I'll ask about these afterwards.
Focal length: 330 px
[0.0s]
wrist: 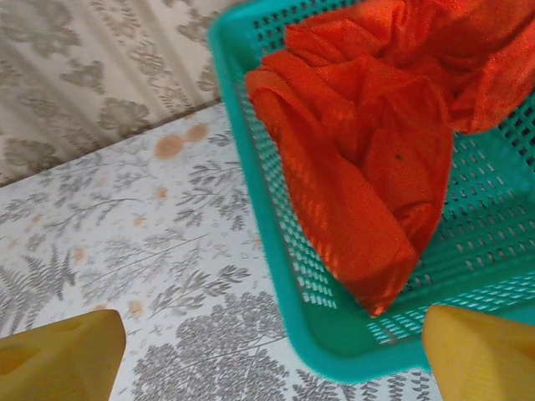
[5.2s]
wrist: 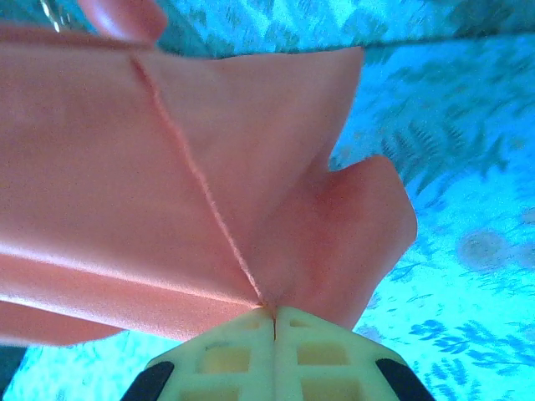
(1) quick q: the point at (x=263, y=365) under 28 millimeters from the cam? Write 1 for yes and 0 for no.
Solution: 0
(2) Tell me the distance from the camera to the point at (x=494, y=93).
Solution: 369 millimeters.
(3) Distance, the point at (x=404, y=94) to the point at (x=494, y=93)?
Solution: 98 millimeters.
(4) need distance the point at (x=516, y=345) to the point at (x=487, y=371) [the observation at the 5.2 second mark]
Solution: 34 millimeters.
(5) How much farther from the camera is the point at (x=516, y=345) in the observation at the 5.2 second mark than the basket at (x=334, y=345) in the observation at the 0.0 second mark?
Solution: 90 millimeters.
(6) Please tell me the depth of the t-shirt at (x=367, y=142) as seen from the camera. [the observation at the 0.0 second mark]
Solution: 329 millimeters.
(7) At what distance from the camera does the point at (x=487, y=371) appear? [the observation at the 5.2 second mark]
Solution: 277 millimeters.
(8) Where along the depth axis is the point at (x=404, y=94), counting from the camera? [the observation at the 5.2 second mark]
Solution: 422 millimeters.
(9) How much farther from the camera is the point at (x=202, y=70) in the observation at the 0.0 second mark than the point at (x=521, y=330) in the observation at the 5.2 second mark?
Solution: 120 millimeters.
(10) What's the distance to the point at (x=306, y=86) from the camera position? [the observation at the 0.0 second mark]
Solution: 292 millimeters.
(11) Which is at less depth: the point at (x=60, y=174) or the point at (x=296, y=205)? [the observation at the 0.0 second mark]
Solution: The point at (x=296, y=205).
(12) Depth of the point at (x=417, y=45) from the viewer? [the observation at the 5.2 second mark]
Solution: 444 millimeters.
